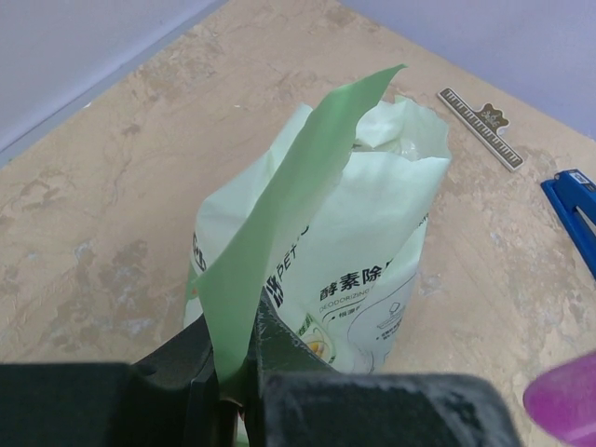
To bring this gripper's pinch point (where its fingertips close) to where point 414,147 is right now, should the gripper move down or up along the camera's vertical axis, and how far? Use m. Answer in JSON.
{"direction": "up", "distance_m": 0.067}

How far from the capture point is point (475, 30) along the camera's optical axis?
23.55 inches

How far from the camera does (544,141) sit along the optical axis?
58.2 cm

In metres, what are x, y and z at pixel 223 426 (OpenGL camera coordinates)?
(-0.015, -0.041, -0.078)

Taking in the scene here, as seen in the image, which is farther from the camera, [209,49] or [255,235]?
[209,49]

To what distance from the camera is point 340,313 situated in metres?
0.22

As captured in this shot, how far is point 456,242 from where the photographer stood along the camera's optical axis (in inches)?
18.78

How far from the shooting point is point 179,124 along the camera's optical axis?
19.13 inches

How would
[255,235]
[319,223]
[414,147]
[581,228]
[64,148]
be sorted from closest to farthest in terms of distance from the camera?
[255,235]
[319,223]
[414,147]
[64,148]
[581,228]

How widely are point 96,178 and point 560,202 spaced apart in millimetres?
560

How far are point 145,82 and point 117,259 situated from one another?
24.9cm

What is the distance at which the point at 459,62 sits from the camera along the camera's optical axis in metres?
0.64

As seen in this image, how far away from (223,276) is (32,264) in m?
0.38

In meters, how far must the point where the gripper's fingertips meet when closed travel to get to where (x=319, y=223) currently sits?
0.06

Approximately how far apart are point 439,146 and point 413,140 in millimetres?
14

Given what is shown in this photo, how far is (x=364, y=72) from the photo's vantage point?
586 millimetres

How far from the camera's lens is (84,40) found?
0.46 meters

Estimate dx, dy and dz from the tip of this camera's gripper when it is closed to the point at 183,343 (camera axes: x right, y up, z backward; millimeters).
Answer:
(-6, 0, 60)

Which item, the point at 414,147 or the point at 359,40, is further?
the point at 359,40

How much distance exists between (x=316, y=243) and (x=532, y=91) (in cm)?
57.4

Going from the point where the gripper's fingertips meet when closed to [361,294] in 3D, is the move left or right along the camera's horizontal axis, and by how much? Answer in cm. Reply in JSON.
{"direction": "right", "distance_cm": 5.5}

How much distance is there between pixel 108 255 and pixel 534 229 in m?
0.49

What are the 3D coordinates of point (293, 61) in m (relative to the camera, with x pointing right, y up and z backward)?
(-0.007, 0.230, -0.572)

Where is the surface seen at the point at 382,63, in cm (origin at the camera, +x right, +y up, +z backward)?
(12.3, 23.5, -60.1)

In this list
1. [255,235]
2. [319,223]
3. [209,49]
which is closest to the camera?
[255,235]

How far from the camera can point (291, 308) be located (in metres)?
0.19

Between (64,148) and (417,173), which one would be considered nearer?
(417,173)
